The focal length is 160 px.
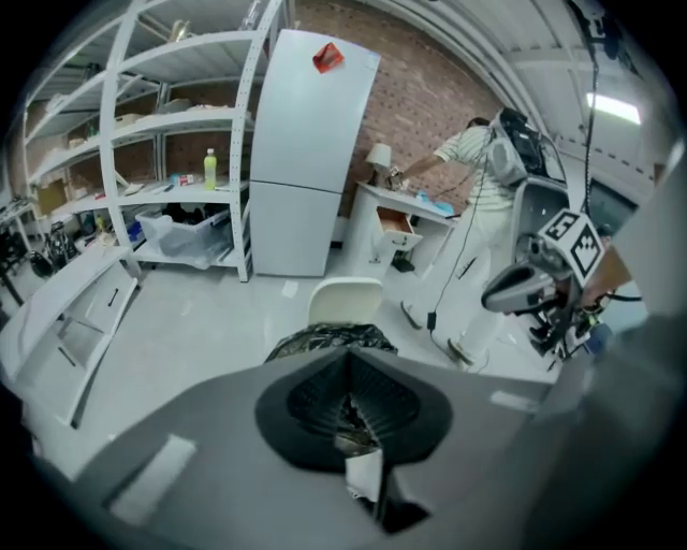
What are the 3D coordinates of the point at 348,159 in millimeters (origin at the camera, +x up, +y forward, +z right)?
(614, 793, 16)

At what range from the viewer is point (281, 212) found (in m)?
0.884

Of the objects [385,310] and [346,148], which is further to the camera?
[385,310]

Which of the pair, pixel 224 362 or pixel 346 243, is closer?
pixel 224 362

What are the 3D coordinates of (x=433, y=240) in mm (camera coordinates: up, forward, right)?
(325, 1584, 931)

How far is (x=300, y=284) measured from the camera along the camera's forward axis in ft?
3.913

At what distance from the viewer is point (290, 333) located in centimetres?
87.1

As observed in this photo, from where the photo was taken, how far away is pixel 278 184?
0.785 metres

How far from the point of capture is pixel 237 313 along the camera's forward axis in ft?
2.840

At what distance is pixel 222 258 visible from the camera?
0.925 meters

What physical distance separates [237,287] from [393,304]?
1.199 meters

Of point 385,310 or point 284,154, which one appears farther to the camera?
point 385,310

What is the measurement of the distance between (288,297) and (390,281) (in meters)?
0.957

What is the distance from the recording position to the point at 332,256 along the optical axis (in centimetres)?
162.9

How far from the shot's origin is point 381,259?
54.86 inches

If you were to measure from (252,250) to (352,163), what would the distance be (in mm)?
1146

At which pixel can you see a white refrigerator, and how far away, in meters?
(306,152), 0.719 meters

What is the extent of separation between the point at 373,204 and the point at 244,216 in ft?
2.897
